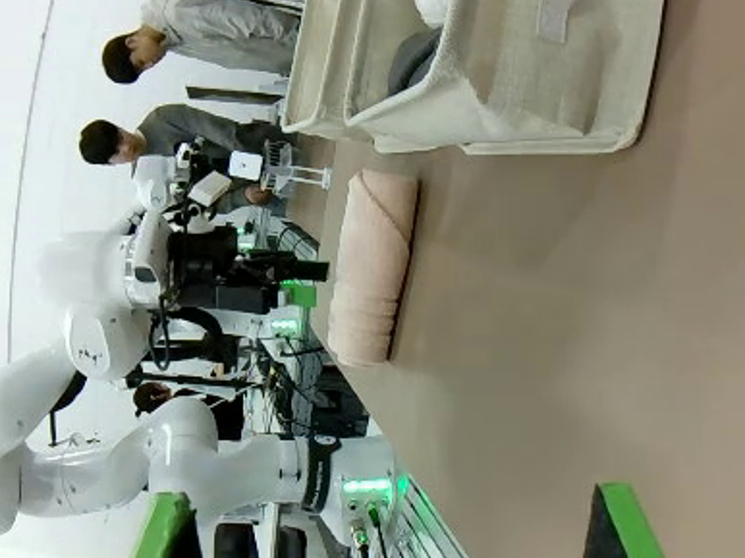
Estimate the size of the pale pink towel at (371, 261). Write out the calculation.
Actual size ≈ 21.4 cm
Edge pixels: (356, 366), (385, 173)
Apparent size = √((385 - 356)² + (366 - 173)²) = 195 px
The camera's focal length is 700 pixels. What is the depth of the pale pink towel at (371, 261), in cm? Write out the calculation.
Distance from the camera = focal length × actual size / apparent size = 700 × 21.4 / 195 = 76.8 cm
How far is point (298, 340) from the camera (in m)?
2.263
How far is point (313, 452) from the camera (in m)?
1.125
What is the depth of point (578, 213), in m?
0.440
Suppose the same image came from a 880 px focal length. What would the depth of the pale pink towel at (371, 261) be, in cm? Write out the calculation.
Distance from the camera = focal length × actual size / apparent size = 880 × 21.4 / 195 = 96.6 cm
